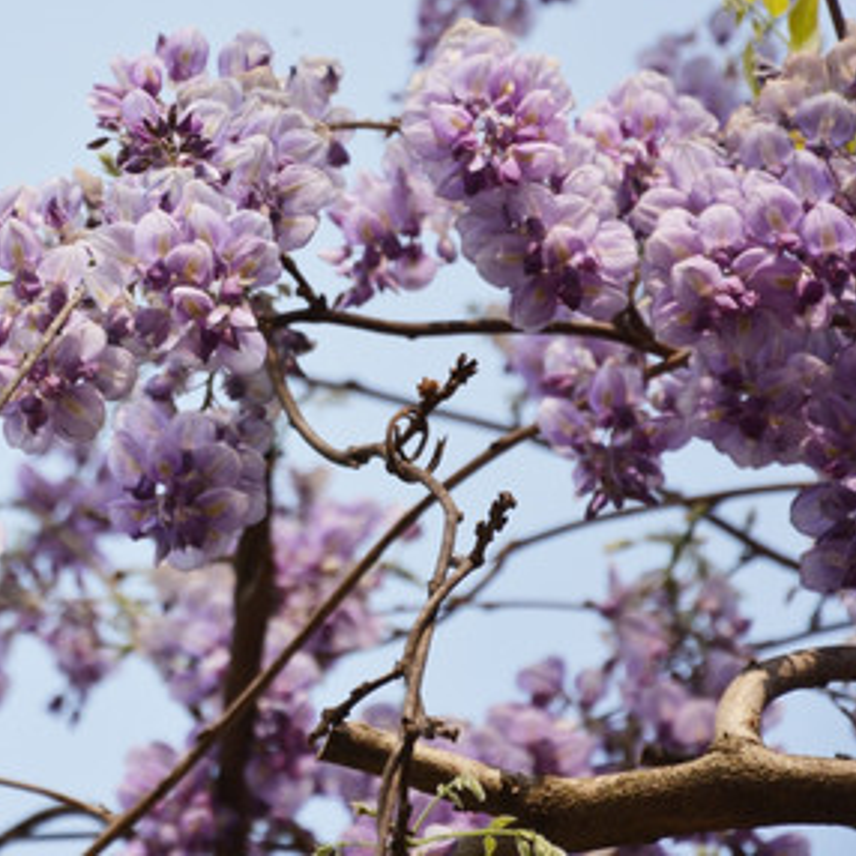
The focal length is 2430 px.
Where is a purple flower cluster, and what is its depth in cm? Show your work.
Pixel: (160, 282)
Endpoints: (112, 516), (237, 37)
Size in the image = √((237 − 112)² + (516 − 37)²) = 495 px
Physical size ≈ 18.0 cm
Distance from the camera = focal length × physical size / size in the image = 2430 × 18.0 / 495 = 88.4 cm
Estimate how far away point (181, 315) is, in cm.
84.5
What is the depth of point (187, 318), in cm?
84.6
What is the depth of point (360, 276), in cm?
104.6
